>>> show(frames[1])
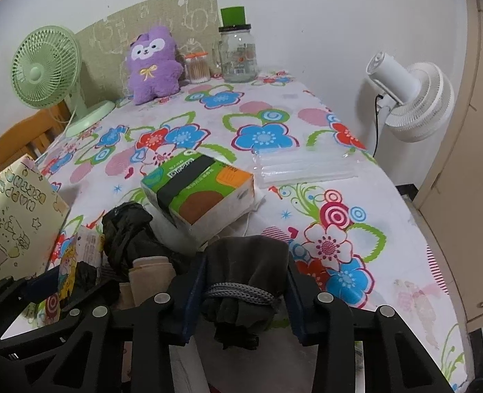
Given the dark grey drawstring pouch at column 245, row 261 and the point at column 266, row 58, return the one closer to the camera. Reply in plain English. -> Pretty sure it's the dark grey drawstring pouch at column 245, row 261.
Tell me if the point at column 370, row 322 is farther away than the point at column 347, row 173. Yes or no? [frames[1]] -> No.
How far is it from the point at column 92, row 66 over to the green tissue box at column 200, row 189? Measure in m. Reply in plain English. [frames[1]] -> Straight line: 0.664 m.
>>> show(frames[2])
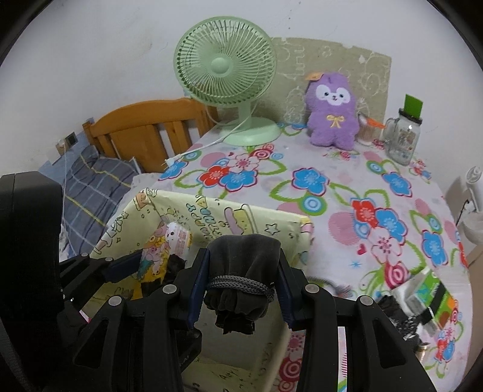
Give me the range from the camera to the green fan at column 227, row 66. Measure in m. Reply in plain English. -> It's roughly 0.278 m from the lens.
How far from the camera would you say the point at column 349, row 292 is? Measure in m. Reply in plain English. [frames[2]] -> That's 0.182 m.
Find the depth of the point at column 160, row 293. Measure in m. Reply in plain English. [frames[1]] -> Roughly 0.076 m from the viewpoint.
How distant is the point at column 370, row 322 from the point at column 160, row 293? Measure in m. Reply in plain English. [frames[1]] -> I'd say 0.085 m.
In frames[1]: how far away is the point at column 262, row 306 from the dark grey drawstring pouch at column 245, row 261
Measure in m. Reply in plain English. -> Best guess: 0.024 m.
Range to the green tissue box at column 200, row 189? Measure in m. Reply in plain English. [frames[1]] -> I'd estimate 0.131 m.
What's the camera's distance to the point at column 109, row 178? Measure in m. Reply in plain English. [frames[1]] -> The point at column 109, row 178 sits about 0.240 m away.
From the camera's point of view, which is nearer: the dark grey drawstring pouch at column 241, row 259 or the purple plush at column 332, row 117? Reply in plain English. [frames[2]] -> Pretty sure it's the dark grey drawstring pouch.
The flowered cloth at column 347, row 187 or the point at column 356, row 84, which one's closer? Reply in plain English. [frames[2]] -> The flowered cloth at column 347, row 187 is closest.
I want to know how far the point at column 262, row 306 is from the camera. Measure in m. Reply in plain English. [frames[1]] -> About 0.087 m from the camera.
